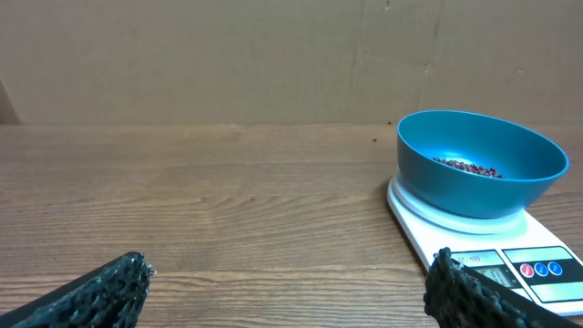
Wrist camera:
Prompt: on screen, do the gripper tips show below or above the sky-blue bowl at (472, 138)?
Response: below

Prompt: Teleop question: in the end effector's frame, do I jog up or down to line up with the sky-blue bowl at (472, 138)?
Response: down

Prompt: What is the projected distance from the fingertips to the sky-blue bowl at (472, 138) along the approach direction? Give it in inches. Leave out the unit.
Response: 11.8

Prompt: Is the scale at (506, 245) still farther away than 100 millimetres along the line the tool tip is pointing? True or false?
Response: true

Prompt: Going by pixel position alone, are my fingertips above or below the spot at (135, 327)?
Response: above

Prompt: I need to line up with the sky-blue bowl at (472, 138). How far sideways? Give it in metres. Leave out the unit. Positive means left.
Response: -0.241

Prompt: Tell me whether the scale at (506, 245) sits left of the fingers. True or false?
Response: false

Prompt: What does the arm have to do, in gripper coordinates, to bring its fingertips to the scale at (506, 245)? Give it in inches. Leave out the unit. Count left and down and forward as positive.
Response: [-8.6, 5.3, 6.4]

